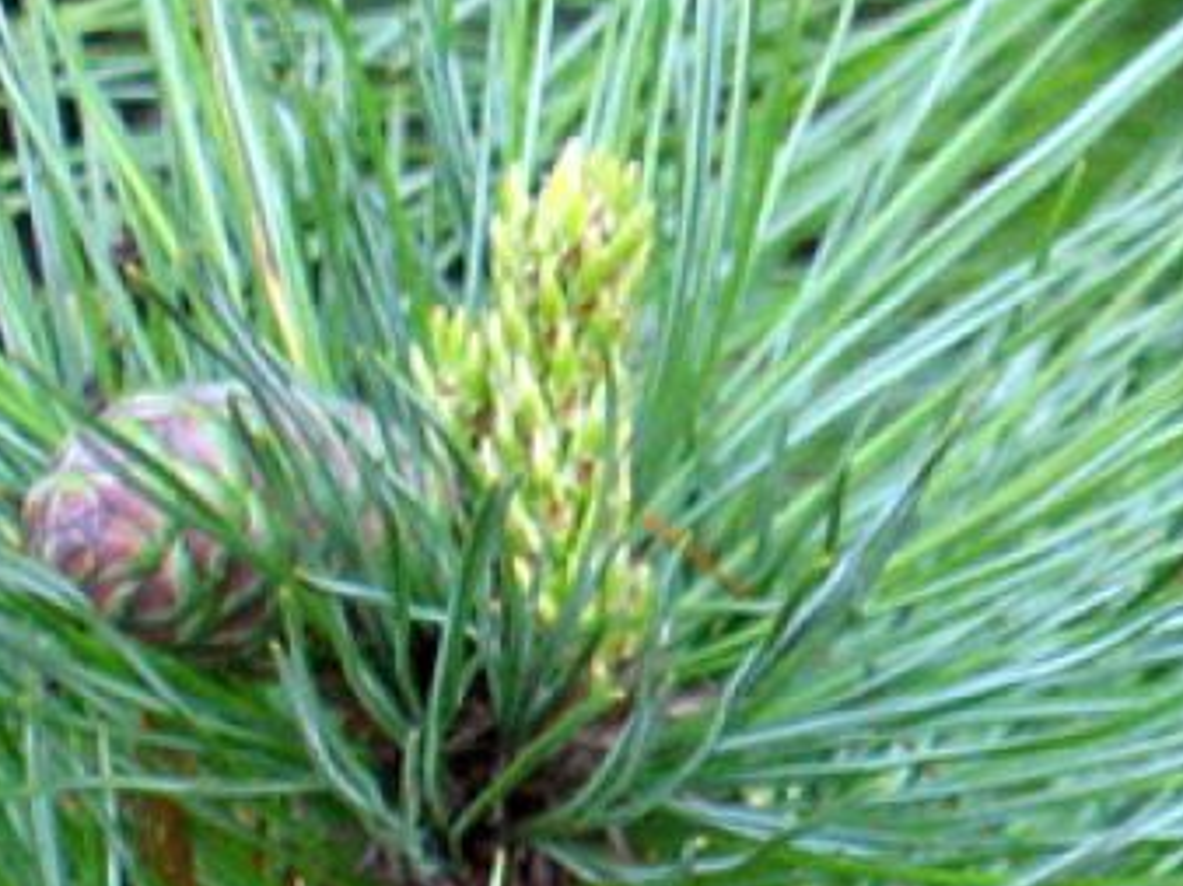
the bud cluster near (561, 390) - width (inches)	0.7
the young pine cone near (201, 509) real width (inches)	1.0
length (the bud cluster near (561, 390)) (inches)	1.9
